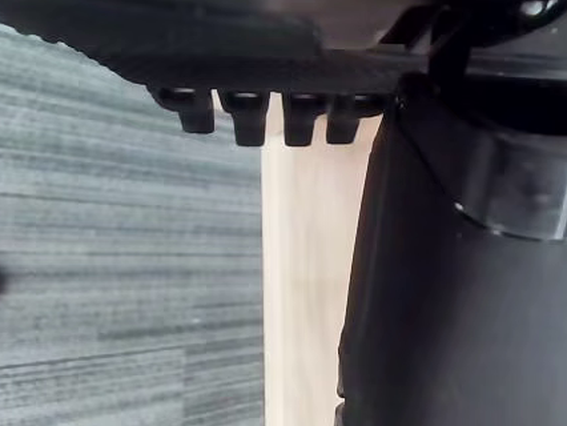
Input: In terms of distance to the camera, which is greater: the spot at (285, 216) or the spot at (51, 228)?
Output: the spot at (285, 216)
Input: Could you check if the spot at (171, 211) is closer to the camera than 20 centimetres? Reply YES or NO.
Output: NO
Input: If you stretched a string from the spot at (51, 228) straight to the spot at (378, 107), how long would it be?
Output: roughly 48.2 centimetres
